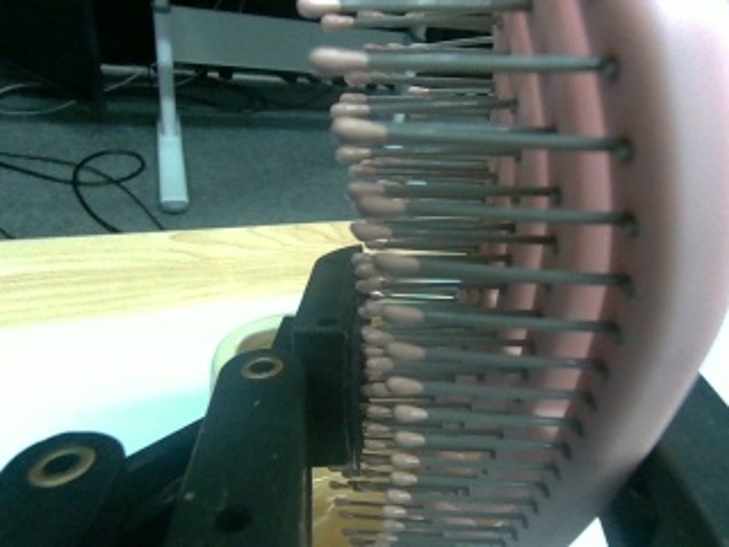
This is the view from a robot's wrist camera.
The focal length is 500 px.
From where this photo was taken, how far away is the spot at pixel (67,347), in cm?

25.7 cm.

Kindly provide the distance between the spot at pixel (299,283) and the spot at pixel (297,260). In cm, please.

3.2 cm.

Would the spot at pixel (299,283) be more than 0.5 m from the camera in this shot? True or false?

False.

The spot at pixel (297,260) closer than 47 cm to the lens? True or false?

True.

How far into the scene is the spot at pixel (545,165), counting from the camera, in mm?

53 mm.

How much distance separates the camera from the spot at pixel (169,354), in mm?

266 mm.

